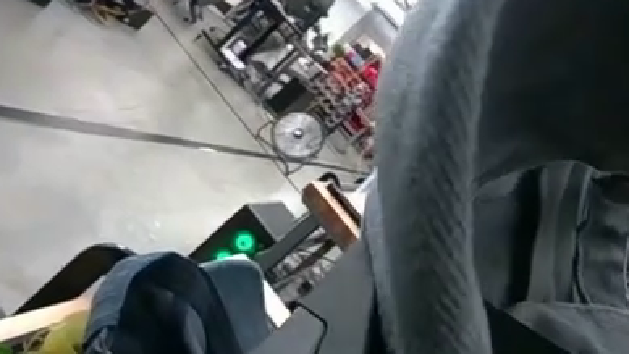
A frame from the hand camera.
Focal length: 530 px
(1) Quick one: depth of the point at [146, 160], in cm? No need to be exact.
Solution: 309 cm.
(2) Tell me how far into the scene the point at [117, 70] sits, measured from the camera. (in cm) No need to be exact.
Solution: The camera is 374 cm from the point at [117, 70].
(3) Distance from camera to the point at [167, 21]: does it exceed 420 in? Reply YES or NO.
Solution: NO
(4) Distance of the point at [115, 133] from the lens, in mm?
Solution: The point at [115, 133] sits about 3035 mm away.
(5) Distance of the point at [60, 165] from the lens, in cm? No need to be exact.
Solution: About 238 cm from the camera.
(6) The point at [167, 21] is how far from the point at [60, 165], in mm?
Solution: Roughly 3302 mm in a straight line.
